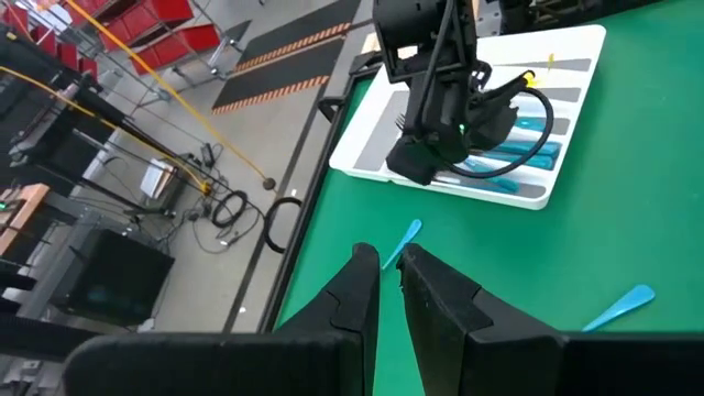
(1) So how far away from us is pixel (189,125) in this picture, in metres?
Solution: 3.510 metres
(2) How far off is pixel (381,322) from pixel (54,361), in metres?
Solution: 1.596 metres
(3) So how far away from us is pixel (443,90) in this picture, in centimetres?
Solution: 31.7 centimetres
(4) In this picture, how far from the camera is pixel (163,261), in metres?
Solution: 2.461 metres
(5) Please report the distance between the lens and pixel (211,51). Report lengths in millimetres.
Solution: 3860 millimetres
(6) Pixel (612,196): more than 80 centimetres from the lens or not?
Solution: no
